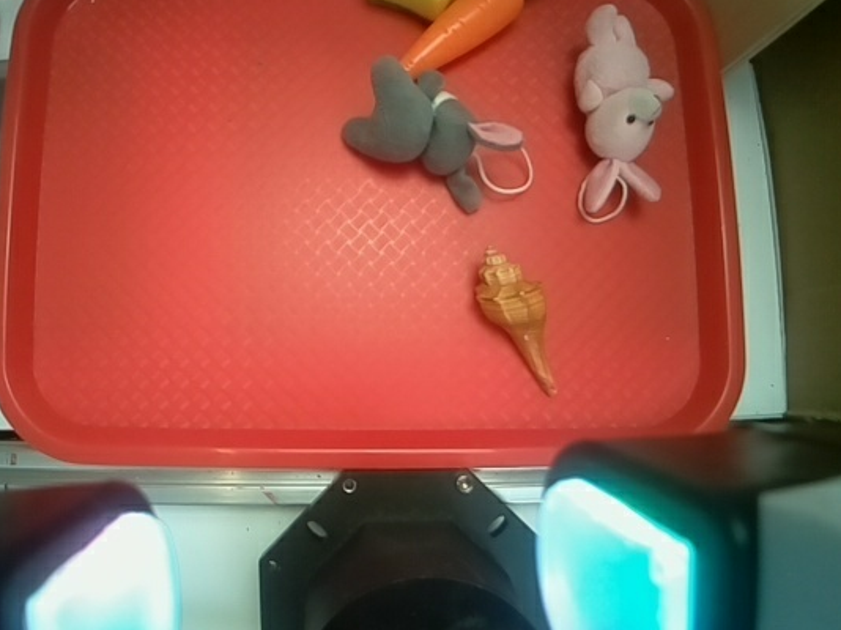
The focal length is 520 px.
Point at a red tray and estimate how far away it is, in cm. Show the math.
Location: (194, 361)
Endpoints: (366, 2), (366, 465)
Size in the image = 465 − 2 = 463 px
Real size ≈ 26.5 cm
Depth = focal length × real size / size in the image = 520 × 26.5 / 463 = 29.8 cm
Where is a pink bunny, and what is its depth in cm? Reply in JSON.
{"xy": [618, 103], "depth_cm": 26.2}
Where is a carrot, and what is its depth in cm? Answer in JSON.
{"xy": [466, 21], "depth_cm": 27.8}
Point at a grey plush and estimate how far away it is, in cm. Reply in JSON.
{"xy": [416, 126], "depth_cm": 25.8}
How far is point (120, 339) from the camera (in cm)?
28.5
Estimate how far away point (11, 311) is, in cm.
27.7
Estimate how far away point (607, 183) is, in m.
0.274
